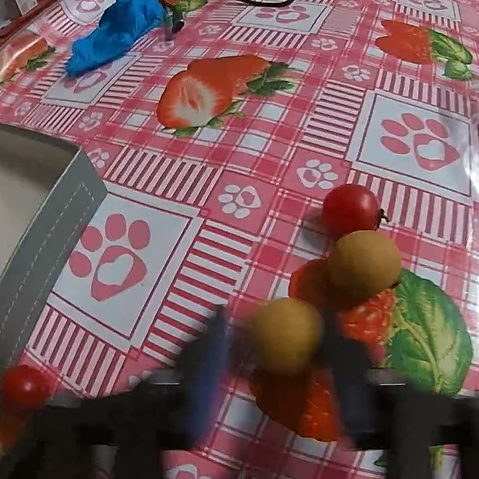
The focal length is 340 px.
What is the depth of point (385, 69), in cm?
20.5
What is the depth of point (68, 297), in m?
0.134
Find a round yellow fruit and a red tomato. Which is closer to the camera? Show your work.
Round yellow fruit: at (287, 334), depth: about 10.3 cm
Red tomato: at (349, 208), depth: about 13.1 cm
Depths: 10.3 < 13.1
Closer to the camera: round yellow fruit
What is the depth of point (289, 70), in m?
0.203
